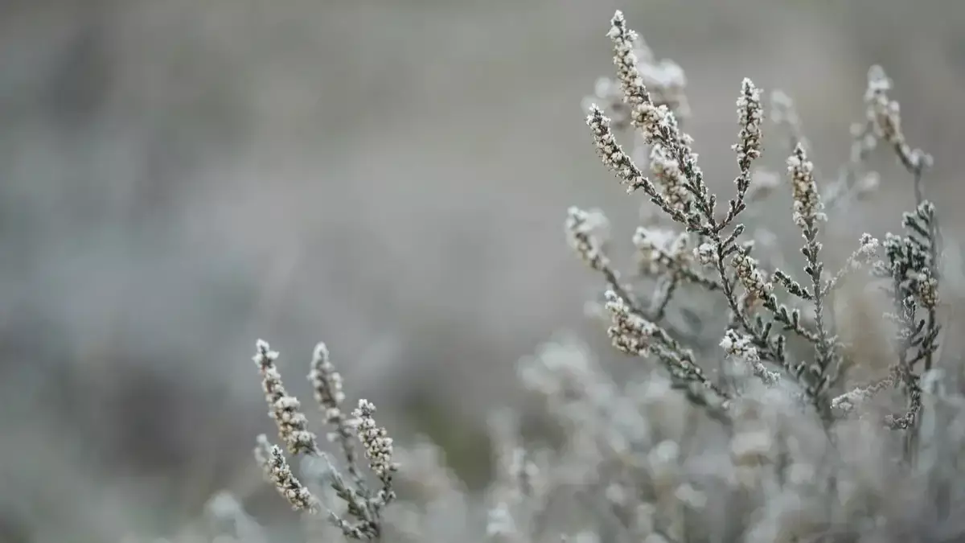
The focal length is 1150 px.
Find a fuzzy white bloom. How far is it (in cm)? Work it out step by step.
Pixel: (283, 404)
Edge pixels: (256, 342), (304, 452)
Span in pixels = √((304 − 256)² + (452 − 342)²) = 120 px
Physical span ≈ 4.3 cm
Depth = focal length × physical span / span in pixels = 1150 × 4.3 / 120 = 41.2 cm
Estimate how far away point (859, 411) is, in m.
0.41
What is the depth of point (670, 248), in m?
0.44
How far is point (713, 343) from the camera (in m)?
0.51
